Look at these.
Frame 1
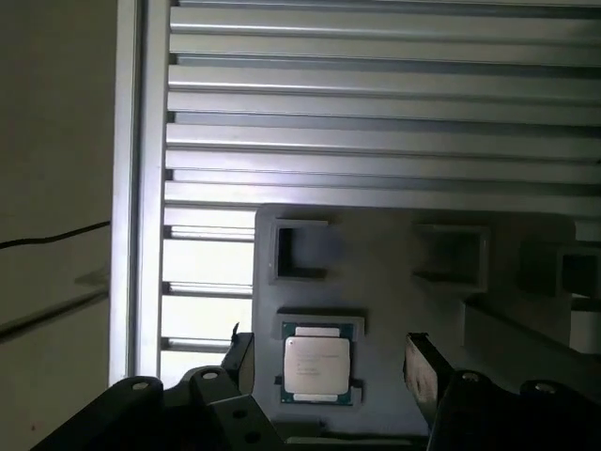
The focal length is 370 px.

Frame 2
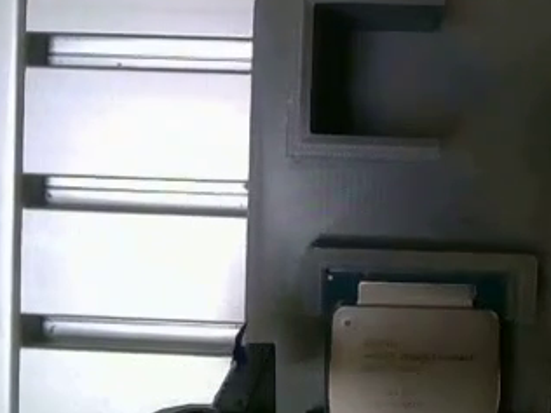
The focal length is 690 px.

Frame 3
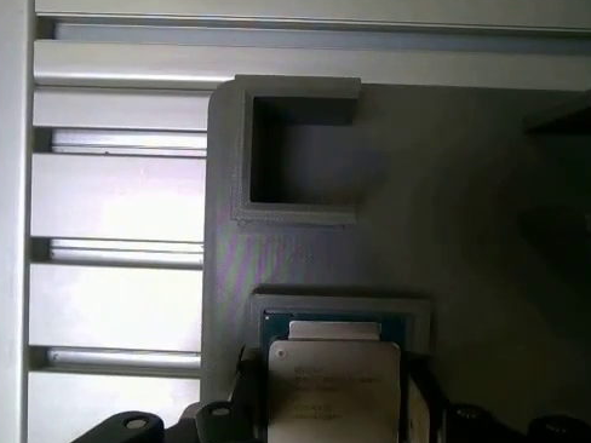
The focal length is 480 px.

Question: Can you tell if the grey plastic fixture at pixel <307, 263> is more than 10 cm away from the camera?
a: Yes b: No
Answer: a

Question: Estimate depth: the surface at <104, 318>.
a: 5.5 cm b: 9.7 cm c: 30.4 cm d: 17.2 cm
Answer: d

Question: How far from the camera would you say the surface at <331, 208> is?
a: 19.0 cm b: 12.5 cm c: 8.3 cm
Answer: b

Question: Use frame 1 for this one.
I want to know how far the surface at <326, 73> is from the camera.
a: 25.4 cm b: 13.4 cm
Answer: a

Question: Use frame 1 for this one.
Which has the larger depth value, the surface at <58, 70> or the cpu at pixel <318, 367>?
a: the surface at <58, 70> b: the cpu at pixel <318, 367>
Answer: a

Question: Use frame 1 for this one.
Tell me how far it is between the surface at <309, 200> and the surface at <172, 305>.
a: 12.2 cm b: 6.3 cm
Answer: a

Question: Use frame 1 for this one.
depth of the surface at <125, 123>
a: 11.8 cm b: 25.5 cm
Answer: b

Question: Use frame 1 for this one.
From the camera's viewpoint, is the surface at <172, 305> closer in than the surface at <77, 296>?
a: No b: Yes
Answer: b

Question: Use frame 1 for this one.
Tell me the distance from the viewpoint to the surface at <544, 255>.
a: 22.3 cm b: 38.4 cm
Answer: a

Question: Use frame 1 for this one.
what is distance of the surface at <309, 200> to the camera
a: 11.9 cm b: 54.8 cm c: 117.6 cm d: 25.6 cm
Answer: d

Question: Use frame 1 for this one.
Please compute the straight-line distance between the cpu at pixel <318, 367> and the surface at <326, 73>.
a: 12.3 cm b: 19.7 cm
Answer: b

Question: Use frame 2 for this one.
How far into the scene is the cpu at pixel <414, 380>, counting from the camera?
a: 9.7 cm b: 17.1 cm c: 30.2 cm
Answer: b

